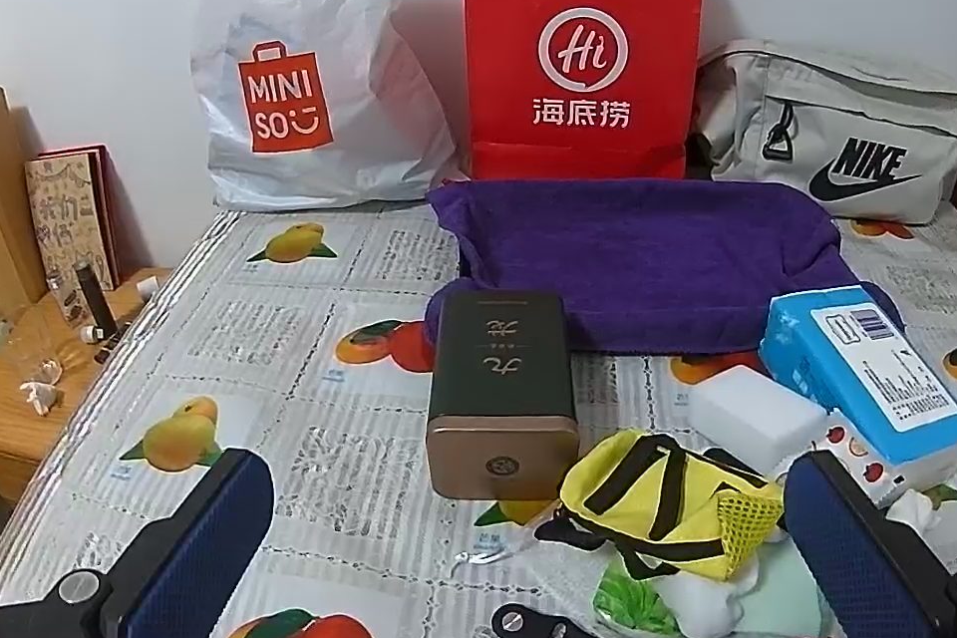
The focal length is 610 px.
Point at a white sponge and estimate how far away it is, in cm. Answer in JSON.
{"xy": [756, 416], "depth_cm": 33.7}
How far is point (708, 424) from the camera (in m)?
0.371
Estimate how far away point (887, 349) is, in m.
0.363
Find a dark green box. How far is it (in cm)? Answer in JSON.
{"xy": [501, 391], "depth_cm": 32.7}
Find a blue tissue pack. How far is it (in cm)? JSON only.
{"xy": [865, 376], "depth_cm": 34.3}
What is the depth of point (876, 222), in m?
0.629
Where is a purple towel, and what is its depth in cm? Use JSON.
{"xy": [636, 251], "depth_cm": 54.9}
